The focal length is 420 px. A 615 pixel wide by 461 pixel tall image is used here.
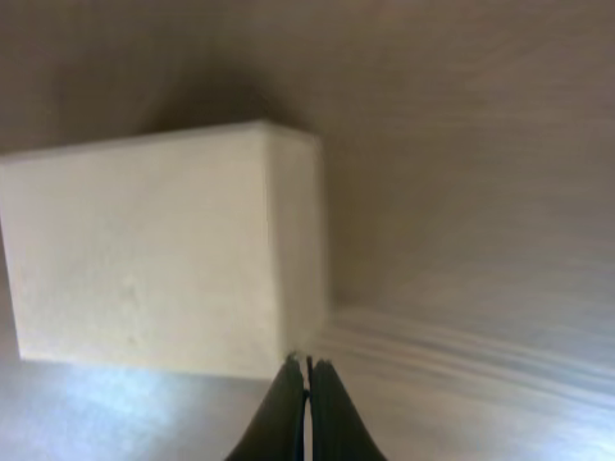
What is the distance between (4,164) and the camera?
0.910 feet

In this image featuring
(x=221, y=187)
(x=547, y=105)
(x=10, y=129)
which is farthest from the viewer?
(x=10, y=129)

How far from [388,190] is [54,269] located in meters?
0.234

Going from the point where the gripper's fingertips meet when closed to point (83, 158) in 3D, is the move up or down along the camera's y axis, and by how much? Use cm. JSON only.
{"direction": "up", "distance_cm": 7.9}

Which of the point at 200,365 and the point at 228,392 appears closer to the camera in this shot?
the point at 200,365

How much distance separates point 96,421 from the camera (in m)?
0.412

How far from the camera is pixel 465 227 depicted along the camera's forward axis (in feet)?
0.945

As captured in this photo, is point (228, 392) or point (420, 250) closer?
point (420, 250)

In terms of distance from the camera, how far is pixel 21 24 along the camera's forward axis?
1.277ft

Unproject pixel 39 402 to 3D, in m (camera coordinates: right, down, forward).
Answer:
(-0.282, 0.181, 0.434)

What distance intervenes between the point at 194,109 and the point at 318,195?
12.8cm

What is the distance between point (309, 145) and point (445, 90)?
0.331ft

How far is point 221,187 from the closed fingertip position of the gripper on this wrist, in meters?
0.152

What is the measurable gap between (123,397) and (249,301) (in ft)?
0.830

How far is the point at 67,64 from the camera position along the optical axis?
377mm

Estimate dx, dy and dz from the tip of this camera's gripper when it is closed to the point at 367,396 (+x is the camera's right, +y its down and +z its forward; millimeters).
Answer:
(46, 94, 228)

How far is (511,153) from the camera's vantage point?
0.274m

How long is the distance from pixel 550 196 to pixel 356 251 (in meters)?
0.135

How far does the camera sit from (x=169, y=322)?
0.247m

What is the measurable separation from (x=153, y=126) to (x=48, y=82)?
125mm

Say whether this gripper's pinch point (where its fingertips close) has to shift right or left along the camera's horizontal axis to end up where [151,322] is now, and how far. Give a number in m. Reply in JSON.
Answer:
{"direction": "left", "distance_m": 0.094}

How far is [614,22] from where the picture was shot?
25.0cm

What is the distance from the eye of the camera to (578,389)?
277mm

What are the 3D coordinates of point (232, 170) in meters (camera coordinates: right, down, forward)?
(-0.040, -0.032, 0.224)

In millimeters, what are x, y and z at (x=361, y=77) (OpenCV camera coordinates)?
(39, -111, 299)

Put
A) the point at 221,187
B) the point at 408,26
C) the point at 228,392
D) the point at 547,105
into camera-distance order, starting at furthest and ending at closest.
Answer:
the point at 228,392
the point at 408,26
the point at 547,105
the point at 221,187

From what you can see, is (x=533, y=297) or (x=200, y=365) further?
(x=533, y=297)
